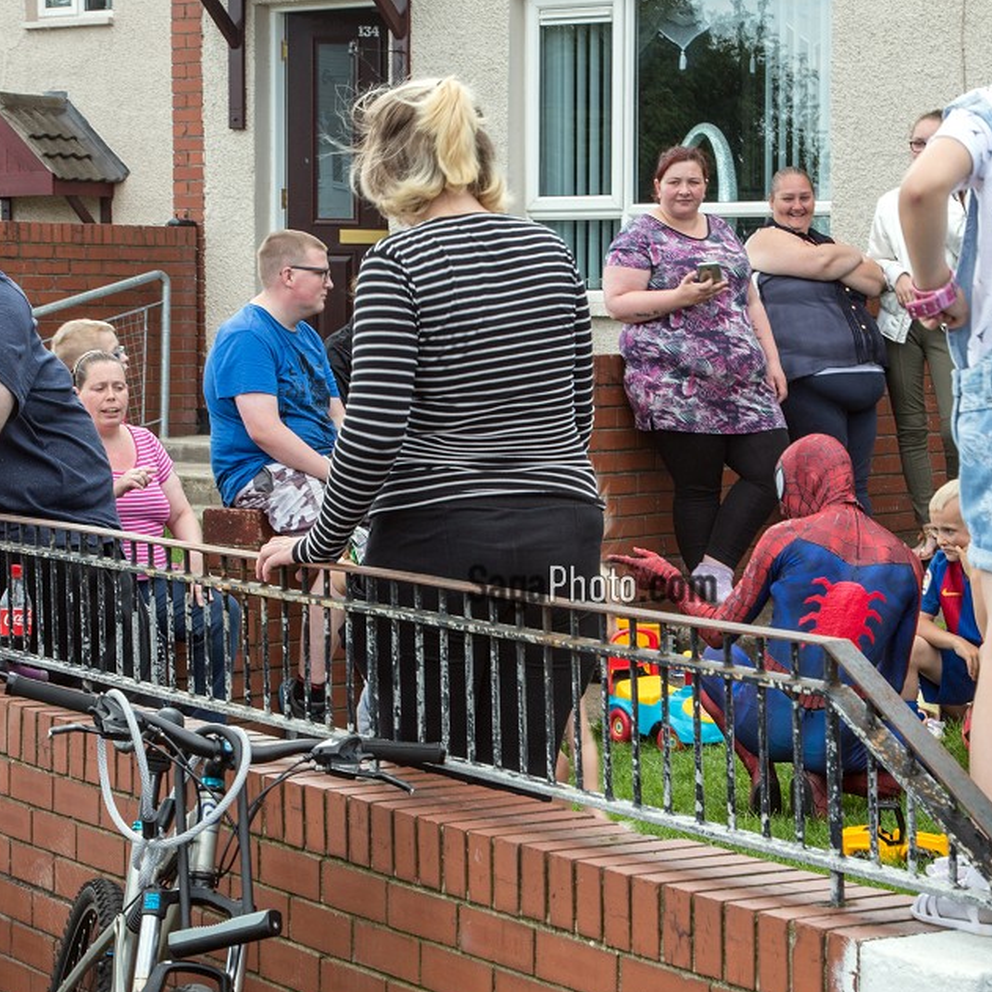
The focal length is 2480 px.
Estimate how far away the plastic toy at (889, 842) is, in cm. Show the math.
Edge pixels: (842, 841), (949, 853)
Actual size ≈ 19.3 cm
Apparent size = √((949 − 842)² + (853 − 841)²) = 108 px
Distance from the camera = focal length × actual size ÷ apparent size = 2480 × 19.3 ÷ 108 = 443.2 cm
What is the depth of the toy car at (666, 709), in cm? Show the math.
Edge pixels: (607, 730), (723, 734)
Actual size ≈ 21.6 cm
Apparent size = √((723 − 607)² + (734 − 730)²) = 116 px
Distance from the camera = focal length × actual size ÷ apparent size = 2480 × 21.6 ÷ 116 = 461.8 cm
